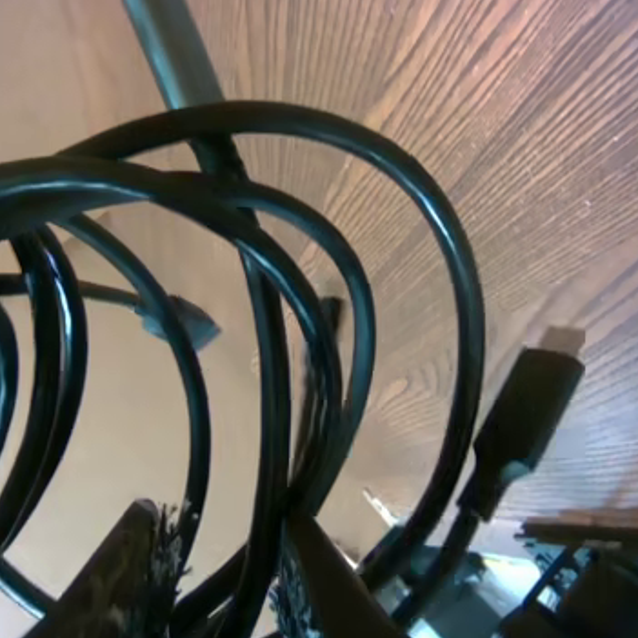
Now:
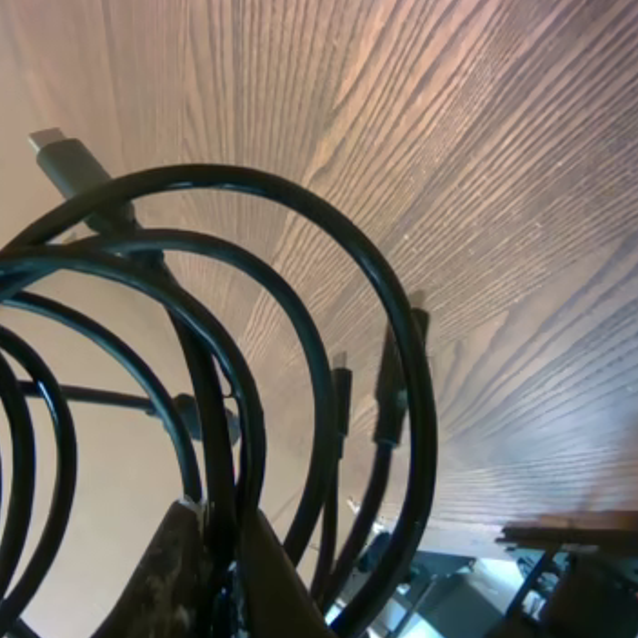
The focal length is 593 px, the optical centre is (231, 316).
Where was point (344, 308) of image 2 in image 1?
[378, 288]
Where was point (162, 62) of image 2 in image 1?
[215, 31]
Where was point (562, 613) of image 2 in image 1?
[580, 610]
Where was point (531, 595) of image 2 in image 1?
[547, 591]
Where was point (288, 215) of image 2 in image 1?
[329, 191]
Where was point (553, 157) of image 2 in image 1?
[609, 131]
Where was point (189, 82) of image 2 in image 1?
[241, 52]
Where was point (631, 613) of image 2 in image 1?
out of view
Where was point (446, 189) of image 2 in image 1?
[494, 165]
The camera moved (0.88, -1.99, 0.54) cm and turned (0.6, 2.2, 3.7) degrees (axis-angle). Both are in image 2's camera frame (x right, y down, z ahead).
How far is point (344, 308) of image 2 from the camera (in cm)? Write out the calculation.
Match in image 1: (378, 288)
Lens distortion: small
Without the rotation = (378, 288) rotated by (-0.6, -2.2, -3.7) degrees = (352, 286)
Disparity in y = 286 - 308 = -22 px
Pixels from centre = 286 - 316 = -30 px
Depth = (focal length * move down - pixels from centre * move ahead) / disparity = (593 * (-1.99) - (-30) * 0.54) / (-22) = (-1180.07 - (-16.2)) / (-22) = -1163.87 / (-22) = 52.9 cm
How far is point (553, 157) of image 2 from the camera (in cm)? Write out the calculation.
Match in image 1: (609, 131)
Lens distortion: small
Without the rotation = (609, 131) rotated by (-0.6, -2.2, -3.7) degrees = (564, 119)
Disparity in y = 119 - 157 = -38 px
Pixels from centre = 119 - 316 = -197 px
Depth = (focal length * move down - pixels from centre * move ahead) / disparity = (593 * (-1.99) - (-197) * 0.54) / (-38) = (-1180.07 - (-106.38)) / (-38) = -1073.69 / (-38) = 28.3 cm
